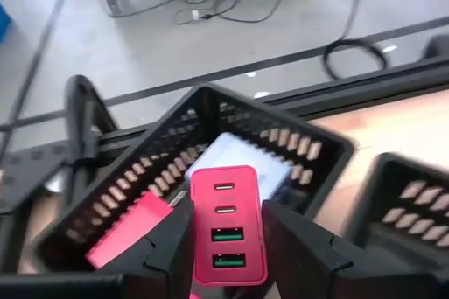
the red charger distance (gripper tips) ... 10 mm
